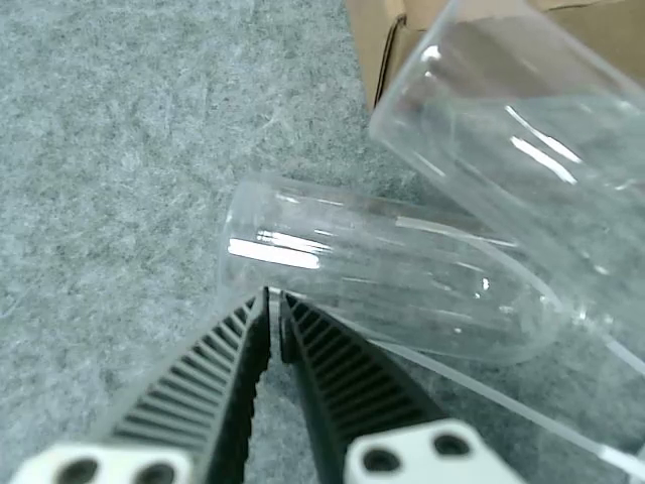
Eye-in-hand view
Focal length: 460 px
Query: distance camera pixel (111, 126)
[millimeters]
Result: About 159 millimeters.
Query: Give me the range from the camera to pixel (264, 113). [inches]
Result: Approximately 6.3 inches.
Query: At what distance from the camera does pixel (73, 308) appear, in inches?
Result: It's 5.9 inches away.
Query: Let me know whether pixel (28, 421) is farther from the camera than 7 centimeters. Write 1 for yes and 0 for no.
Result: 1
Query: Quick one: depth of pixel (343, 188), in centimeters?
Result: Pixel (343, 188) sits about 15.6 centimeters away.
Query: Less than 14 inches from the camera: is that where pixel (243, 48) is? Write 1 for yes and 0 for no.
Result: 1
